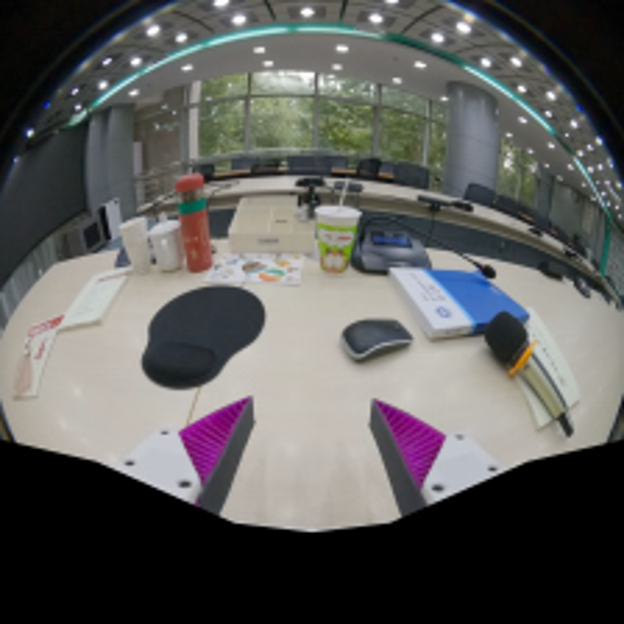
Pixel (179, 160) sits 371.3 centimetres from the camera.
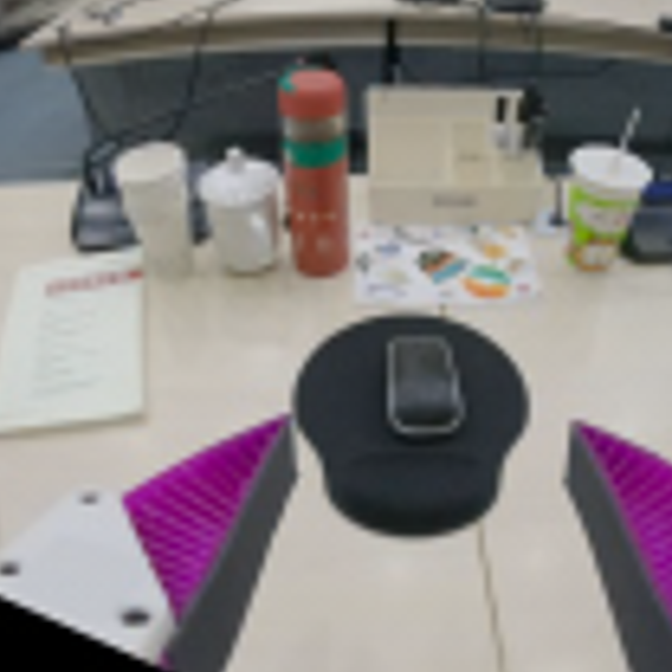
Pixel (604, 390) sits 49.8 centimetres from the camera.
